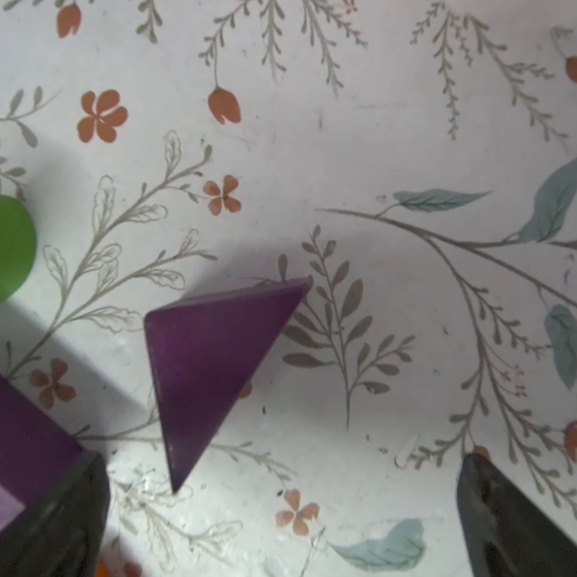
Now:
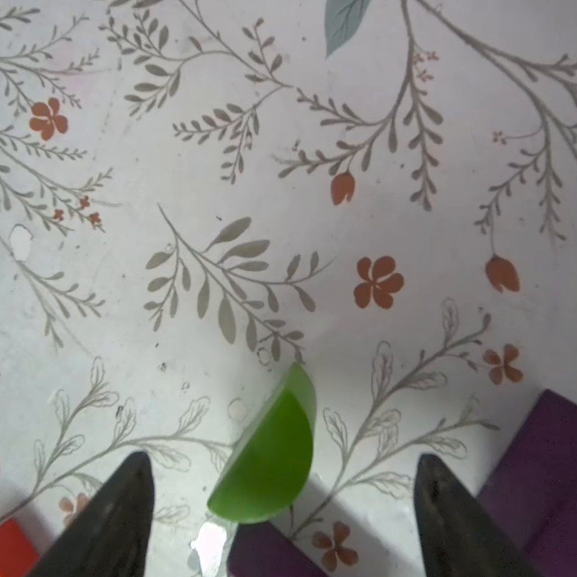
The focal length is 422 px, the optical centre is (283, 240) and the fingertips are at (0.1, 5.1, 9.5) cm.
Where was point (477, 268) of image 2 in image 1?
[200, 100]
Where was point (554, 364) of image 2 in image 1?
[271, 193]
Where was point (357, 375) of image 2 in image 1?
[79, 211]
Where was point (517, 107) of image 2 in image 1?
out of view
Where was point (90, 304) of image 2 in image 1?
out of view
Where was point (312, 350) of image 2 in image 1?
[34, 187]
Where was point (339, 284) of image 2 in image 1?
[63, 118]
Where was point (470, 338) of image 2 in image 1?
[191, 170]
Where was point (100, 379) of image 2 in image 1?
out of view
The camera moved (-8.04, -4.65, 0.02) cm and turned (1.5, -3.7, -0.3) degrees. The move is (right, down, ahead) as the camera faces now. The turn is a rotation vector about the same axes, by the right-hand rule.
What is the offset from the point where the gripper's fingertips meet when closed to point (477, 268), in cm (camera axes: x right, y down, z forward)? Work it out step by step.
In image 1: (200, 100)
Lens distortion: small
Without the rotation = (200, 100) rotated by (-1.5, 3.7, 0.3) degrees = (229, 113)
Parallax in x = 229 - 477 = -248 px
Pixels from centre = 229 - 283 = -54 px
Depth = (focal length * move right - pixels from centre * move ahead) / parallax = (422 * (-8.04) - (-54) * 0.02) / (-248) = (-3392.88 - (-1.08)) / (-248) = -3391.8 / (-248) = 13.7 cm
Right of the camera = (x - centre x) * depth / focal length = (477 - 283) * 13.7 / 422 = 6.3 cm
Down from the camera = (y - centre y) * depth / focal length = (268 - 240) * 13.7 / 422 = 0.9 cm
Offset = (right, down, depth) - fingertips = (6.3, 0.9, 13.7) - (0.1, 5.1, 9.5) = (6.2, -4.2, 4.2) cm
Between the fingers? no
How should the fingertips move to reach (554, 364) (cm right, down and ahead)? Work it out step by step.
In image 1: (271, 193)
Lens distortion: small
Without the rotation = (271, 193) rotated by (-1.5, 3.7, 0.3) degrees = (298, 204)
Parallax in x = 298 - 554 = -256 px
Pixels from centre = 298 - 283 = 15 px
Depth = (focal length * move right - pixels from centre * move ahead) / parallax = (422 * (-8.04) - 15 * 0.02) / (-256) = (-3392.88 - 0.3) / (-256) = -3393.18 / (-256) = 13.3 cm
Right of the camera ≈ 8.6 cm
Down from the camera ≈ 3.6 cm
Offset = (right, down, depth) - fingertips = (8.6, 3.6, 13.3) - (0.1, 5.1, 9.5) = (8.5, -1.5, 3.8) cm
Between the fingers? no
